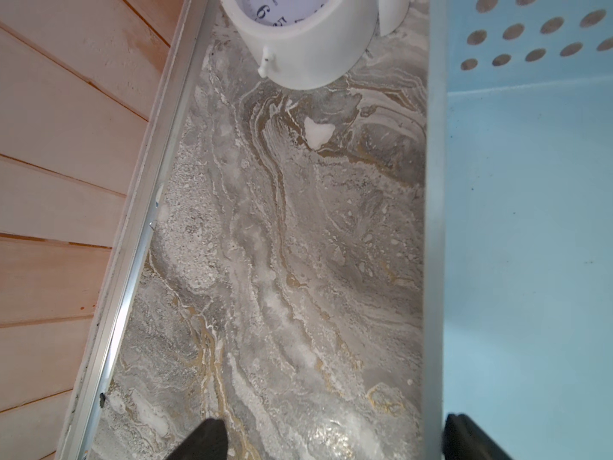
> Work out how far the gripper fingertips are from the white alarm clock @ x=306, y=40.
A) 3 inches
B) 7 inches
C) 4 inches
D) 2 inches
B
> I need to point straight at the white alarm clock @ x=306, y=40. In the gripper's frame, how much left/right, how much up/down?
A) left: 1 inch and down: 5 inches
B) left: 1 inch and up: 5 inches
B
